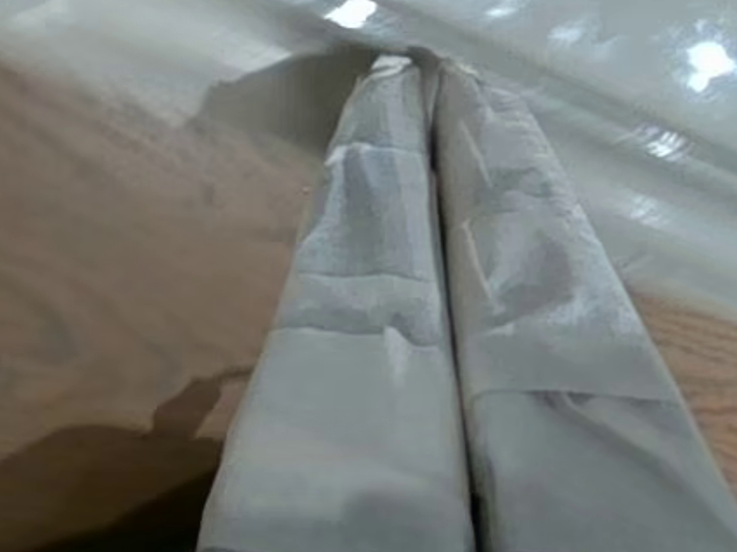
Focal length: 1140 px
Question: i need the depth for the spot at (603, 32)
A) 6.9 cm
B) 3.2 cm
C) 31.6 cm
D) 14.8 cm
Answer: D)

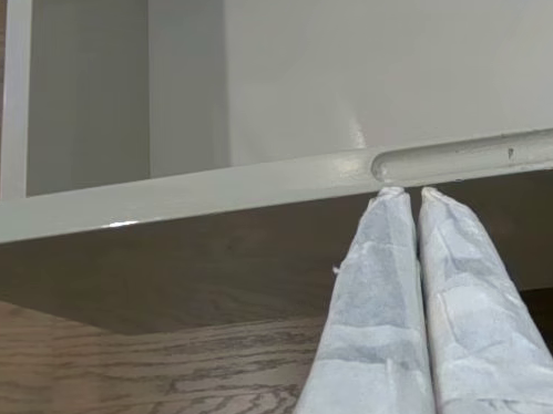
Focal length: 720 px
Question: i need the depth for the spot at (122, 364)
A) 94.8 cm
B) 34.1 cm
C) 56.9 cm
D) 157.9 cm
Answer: A)

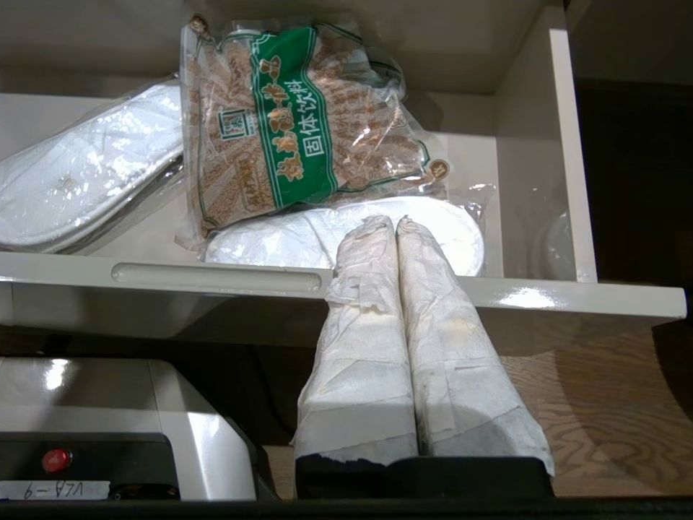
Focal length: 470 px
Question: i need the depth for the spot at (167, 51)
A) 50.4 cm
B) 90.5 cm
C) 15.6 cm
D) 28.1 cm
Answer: A)

